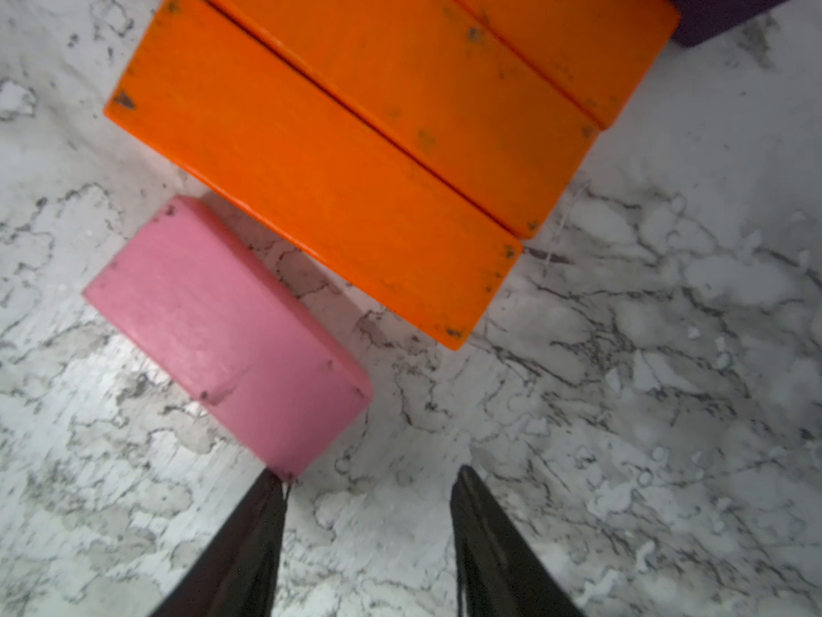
the pink block at (225, 332) sideways correction ... left 3.2 centimetres
up/down move to align with the pink block at (225, 332) (tool frame) ... up 4.4 centimetres
